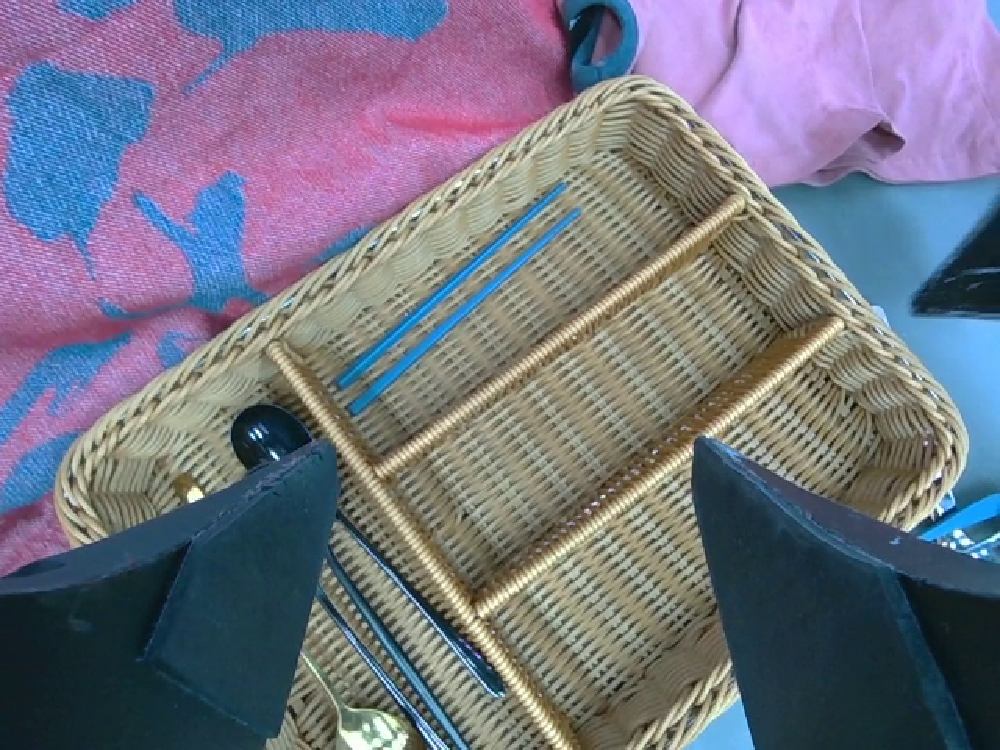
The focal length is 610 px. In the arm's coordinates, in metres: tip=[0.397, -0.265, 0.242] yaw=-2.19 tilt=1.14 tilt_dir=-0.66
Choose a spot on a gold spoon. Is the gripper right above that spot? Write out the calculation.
Gold spoon: pixel (363, 727)
Spot straight below the gripper: (489, 505)
Error right in the picture ~ -0.065 m
Error up in the picture ~ -0.114 m
Picture right, in the arm's axes = (cos(yaw), sin(yaw)) = (cos(-2.19), sin(-2.19)) = (-0.580, -0.814)
Picture up, in the arm's axes = (-sin(yaw), cos(yaw)) = (0.814, -0.580)
Move = error right * picture right + error up * picture up = -0.065 * (-0.580, -0.814) + (-0.114) * (0.814, -0.580) = (-0.055, 0.119) m
New position = tip + move = (0.397, -0.265) + (-0.055, 0.119) = (0.342, -0.146) m
Distance to move = sqrt((-0.055)**2 + 0.119**2) = 0.131 m
Lined up (within 0.02 m)? 0.131 >= 0.02, so no
